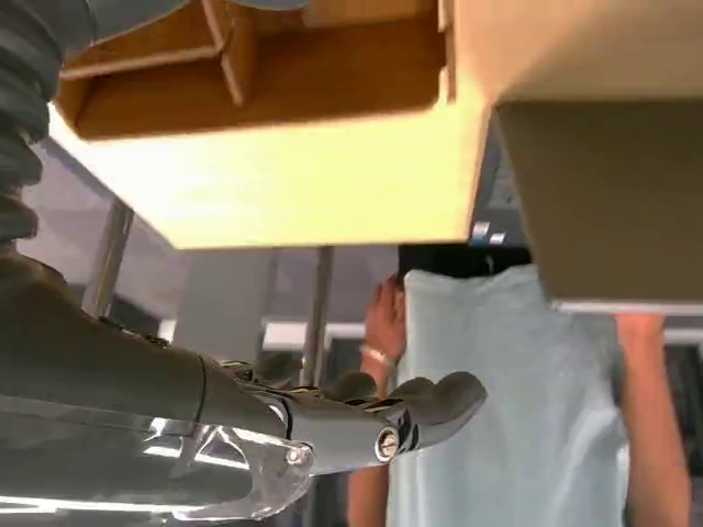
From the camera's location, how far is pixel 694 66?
1.129ft

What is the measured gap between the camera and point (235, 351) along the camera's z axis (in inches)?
45.45

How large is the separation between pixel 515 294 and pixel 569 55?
30.6cm

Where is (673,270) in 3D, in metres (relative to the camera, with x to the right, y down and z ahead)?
(0.144, 0.003, 0.210)

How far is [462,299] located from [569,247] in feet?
1.187

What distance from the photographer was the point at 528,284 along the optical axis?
0.579 meters

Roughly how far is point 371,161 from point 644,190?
273 millimetres

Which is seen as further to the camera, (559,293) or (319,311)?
(319,311)

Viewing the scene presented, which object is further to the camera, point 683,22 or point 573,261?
point 683,22

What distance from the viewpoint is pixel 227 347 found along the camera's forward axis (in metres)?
1.156

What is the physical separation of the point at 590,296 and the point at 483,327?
384 mm

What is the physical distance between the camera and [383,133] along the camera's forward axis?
1.456 feet

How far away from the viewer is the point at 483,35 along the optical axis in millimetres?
334

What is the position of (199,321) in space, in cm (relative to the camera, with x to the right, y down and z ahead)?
(-37.6, 14.3, 117.6)

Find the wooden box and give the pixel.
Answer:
[252,66]

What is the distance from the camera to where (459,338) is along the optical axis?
575mm

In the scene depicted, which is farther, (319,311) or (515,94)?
(319,311)

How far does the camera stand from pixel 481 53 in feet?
1.139
